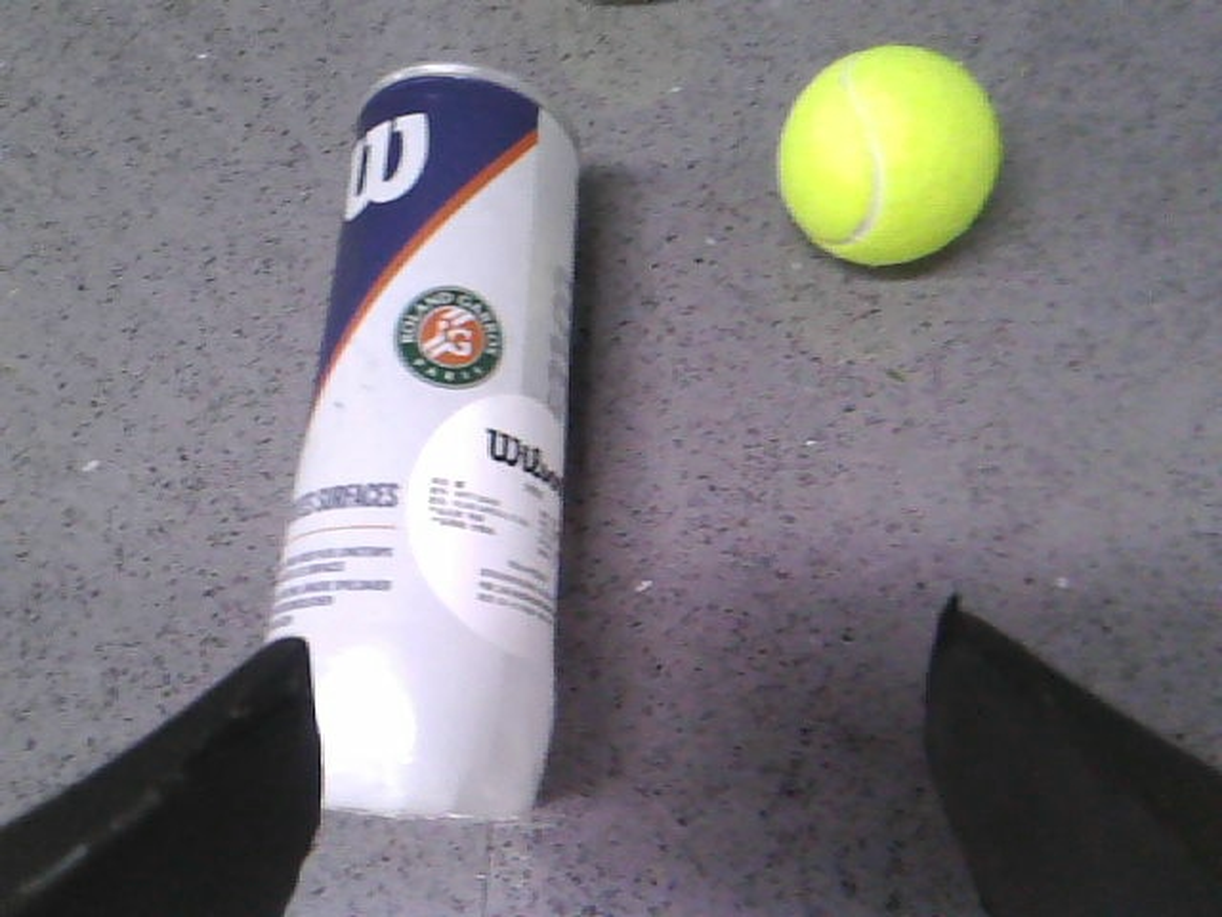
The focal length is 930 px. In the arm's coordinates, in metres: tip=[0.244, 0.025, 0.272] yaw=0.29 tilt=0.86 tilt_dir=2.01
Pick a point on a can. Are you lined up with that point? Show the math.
Can: pixel (443, 440)
Where the gripper would land if lowered vertically: (718, 818)
Error right in the picture ≈ -0.054 m
Error up in the picture ≈ 0.079 m
Picture right, in the arm's axes = (cos(yaw), sin(yaw)) = (cos(0.29), sin(0.29)) = (0.958, 0.286)
Picture up, in the arm's axes = (-sin(yaw), cos(yaw)) = (-0.286, 0.958)
Move = error right × picture right + error up × picture up = -0.054 × (0.958, 0.286) + 0.079 × (-0.286, 0.958) = (-0.074, 0.060) m
Goal = tip + move = (0.244, 0.025) + (-0.074, 0.060) = (0.170, 0.085) m
Distance to move = √((-0.074)² + 0.060²) = 0.095 m
Lined up (within 0.02 m)? 0.095 ≥ 0.02, so no
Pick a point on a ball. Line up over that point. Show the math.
Ball: pixel (886, 151)
Where the gripper would land if lowered vertically: (718, 818)
Error right in the picture ≈ 0.064 m
Error up in the picture ≈ 0.162 m
Picture right, in the arm's axes = (cos(yaw), sin(yaw)) = (cos(0.29), sin(0.29)) = (0.958, 0.286)
Picture up, in the arm's axes = (-sin(yaw), cos(yaw)) = (-0.286, 0.958)
Move = error right × picture right + error up × picture up = 0.064 × (0.958, 0.286) + 0.162 × (-0.286, 0.958) = (0.015, 0.173) m
Goal = tip + move = (0.244, 0.025) + (0.015, 0.173) = (0.259, 0.198) m
Distance to move = √(0.015² + 0.173²) = 0.174 m
Lined up to begin with (within 0.02 m)? 0.174 ≥ 0.02, so no
